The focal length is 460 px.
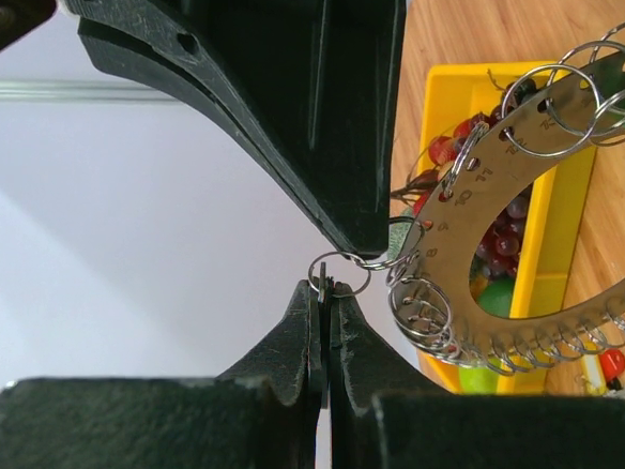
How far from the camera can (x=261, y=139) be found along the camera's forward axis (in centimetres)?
13.8

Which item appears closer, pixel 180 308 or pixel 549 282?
pixel 549 282

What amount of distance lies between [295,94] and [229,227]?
0.741m

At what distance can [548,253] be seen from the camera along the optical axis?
0.408 meters

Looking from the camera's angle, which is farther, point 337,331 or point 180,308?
point 180,308

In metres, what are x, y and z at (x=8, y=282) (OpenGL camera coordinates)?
(-0.490, -0.077, -0.759)

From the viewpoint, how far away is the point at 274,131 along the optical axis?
0.442 ft

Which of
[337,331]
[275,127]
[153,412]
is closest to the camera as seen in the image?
[153,412]

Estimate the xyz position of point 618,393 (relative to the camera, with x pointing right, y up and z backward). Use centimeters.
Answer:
(25.7, -13.4, -37.5)

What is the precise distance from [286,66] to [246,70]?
12 millimetres

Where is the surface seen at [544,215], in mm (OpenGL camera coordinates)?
(197, 16, -385)

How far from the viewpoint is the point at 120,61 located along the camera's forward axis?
0.157 meters

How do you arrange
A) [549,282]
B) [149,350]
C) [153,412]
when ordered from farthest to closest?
[149,350], [549,282], [153,412]

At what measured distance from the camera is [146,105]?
0.941m

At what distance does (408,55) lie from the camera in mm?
775

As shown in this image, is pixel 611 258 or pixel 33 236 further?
pixel 33 236

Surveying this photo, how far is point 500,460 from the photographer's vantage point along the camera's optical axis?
3.2 centimetres

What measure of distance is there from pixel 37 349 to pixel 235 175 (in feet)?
1.461

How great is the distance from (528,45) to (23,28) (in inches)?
18.46

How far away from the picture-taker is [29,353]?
28.36 inches

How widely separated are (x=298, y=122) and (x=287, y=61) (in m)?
0.019

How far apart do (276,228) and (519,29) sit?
53.1 cm

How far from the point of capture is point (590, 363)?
40.1cm
